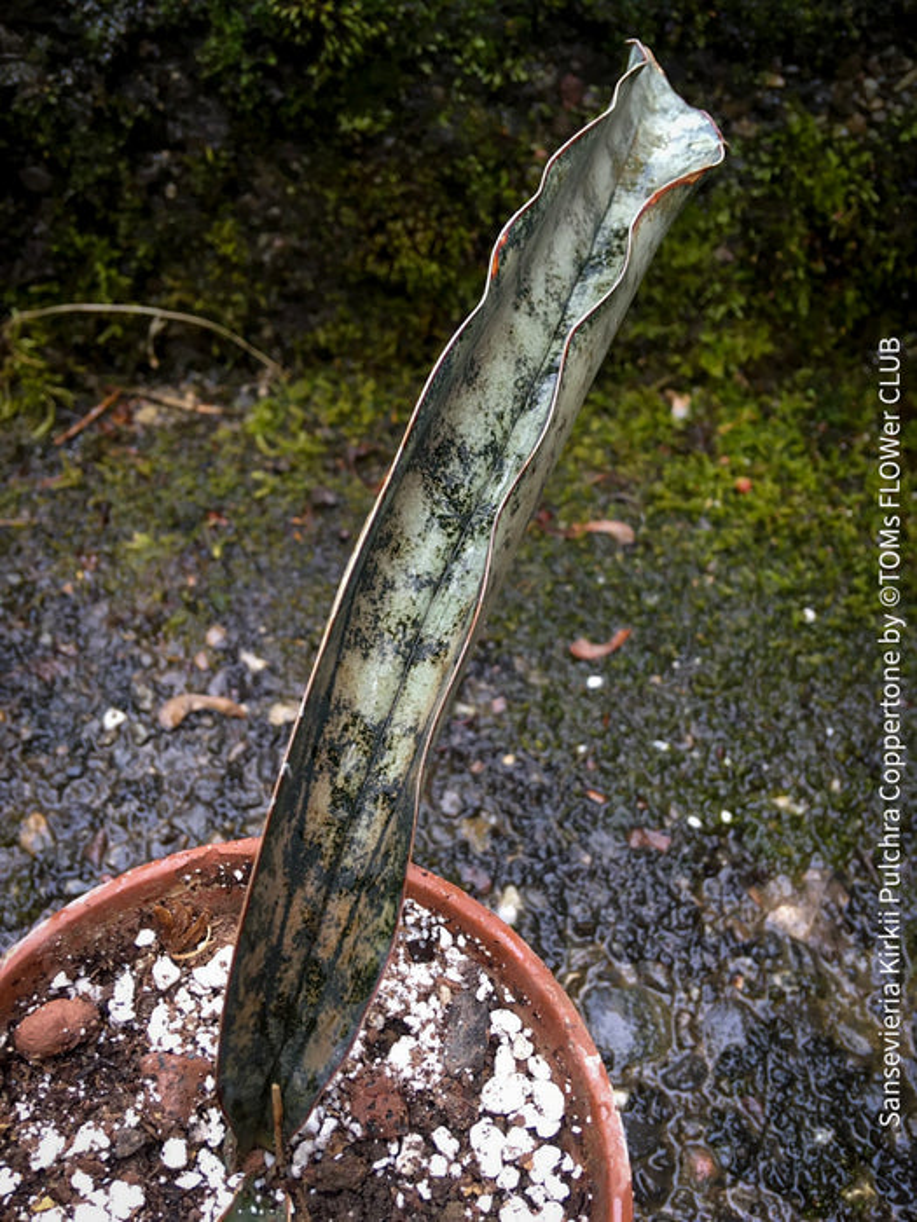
Which is bigger, really: the pebble at 56,1027 or the sansevieria kirkii pulchra coppertone plant at 437,592? sansevieria kirkii pulchra coppertone plant
What's the depth of the brown dead leaf at 196,706 in this frame (millimetres)? Just the number. 373
From end to end, how long is the brown dead leaf at 196,706 (millimetres)? Just the number. 23
